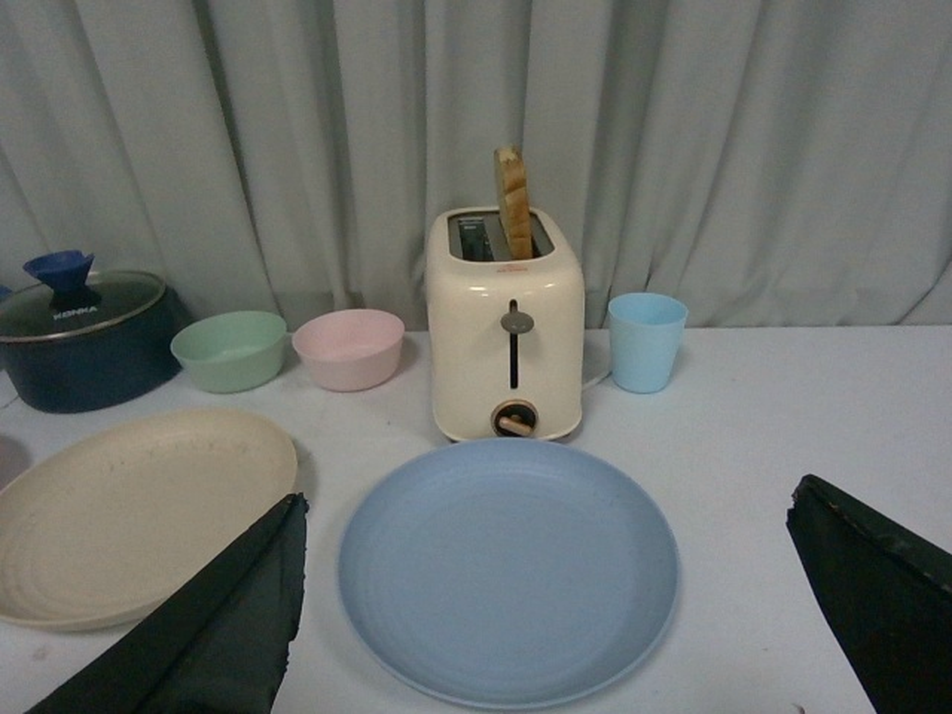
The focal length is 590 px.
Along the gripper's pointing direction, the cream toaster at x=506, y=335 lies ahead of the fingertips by 34 cm.
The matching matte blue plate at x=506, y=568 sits 33 cm from the gripper's fingertips.
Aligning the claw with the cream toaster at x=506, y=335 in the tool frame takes 1 cm to the right and 14 cm down.
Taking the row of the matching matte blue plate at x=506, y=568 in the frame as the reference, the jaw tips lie above it.
